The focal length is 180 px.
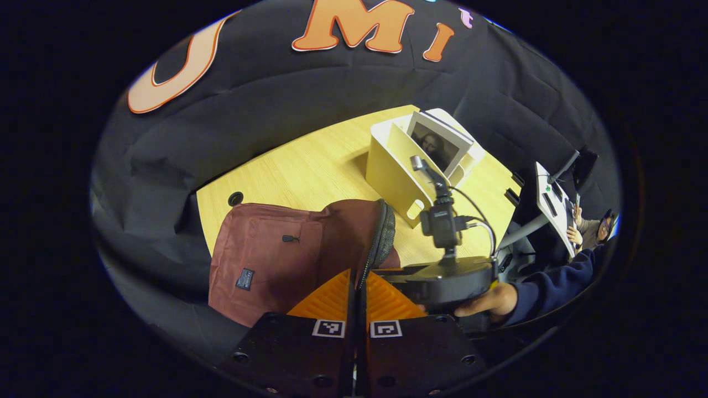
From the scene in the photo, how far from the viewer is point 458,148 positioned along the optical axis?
1.112 feet

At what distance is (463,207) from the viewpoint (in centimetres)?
51.1

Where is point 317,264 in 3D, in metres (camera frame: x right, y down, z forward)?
(-0.066, 0.131, 0.308)

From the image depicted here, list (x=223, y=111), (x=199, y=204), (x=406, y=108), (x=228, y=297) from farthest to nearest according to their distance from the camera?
(x=406, y=108) → (x=199, y=204) → (x=223, y=111) → (x=228, y=297)

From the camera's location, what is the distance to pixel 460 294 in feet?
0.370

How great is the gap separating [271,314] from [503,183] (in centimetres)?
85.1

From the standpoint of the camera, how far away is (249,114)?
1.227ft

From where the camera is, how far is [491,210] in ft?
1.594

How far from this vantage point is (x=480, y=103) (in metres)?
0.630

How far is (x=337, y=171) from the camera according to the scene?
55.0 cm

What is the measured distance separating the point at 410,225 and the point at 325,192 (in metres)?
0.261

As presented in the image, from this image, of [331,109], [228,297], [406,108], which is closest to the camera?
[228,297]

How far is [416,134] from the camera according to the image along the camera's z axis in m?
0.413

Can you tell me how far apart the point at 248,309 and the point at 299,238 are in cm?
19.9

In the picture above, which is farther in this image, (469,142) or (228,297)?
(469,142)

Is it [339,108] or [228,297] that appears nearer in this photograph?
[228,297]

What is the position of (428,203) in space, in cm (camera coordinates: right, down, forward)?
(15.7, 0.1, 34.1)

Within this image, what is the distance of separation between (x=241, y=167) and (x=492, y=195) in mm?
929

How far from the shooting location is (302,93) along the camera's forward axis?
1.367 feet

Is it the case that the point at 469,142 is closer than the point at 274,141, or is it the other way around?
the point at 469,142

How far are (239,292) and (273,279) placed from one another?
0.080 metres

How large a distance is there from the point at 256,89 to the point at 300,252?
46.1cm

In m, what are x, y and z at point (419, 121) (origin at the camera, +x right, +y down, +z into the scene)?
(0.169, -0.234, 0.379)
